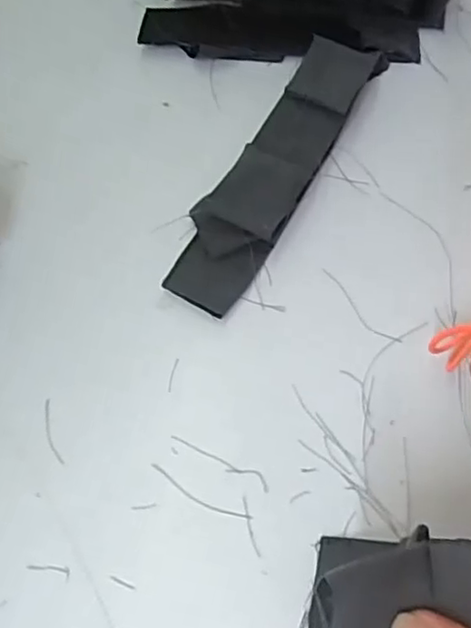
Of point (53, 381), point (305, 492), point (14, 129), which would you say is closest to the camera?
point (305, 492)

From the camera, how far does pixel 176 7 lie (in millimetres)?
456

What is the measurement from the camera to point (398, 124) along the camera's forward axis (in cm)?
40.4

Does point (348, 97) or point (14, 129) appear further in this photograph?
point (14, 129)

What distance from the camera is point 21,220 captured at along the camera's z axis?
400mm

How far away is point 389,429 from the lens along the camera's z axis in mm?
337

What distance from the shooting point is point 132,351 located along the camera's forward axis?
1.197 ft

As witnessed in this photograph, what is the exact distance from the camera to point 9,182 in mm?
408

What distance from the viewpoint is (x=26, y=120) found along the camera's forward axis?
0.437 meters

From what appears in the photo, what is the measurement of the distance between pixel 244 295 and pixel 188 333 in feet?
0.126

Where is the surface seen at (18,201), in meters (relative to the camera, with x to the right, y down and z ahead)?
(-0.135, -0.071, 0.403)

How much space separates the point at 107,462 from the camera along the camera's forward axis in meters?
0.344

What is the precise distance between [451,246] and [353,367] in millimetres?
96

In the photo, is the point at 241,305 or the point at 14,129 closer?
the point at 241,305

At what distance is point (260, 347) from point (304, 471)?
70mm

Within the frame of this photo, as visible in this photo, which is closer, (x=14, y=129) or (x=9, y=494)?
(x=9, y=494)

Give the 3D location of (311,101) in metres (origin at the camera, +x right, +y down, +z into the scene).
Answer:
(0.048, -0.135, 0.386)

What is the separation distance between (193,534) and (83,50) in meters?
0.349

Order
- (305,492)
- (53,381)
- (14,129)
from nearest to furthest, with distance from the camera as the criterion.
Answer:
(305,492)
(53,381)
(14,129)

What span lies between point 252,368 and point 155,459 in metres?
0.068

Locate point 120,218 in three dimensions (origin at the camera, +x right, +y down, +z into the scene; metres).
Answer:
(-0.072, -0.060, 0.398)

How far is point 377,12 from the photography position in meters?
0.423

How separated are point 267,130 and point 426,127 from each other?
110mm
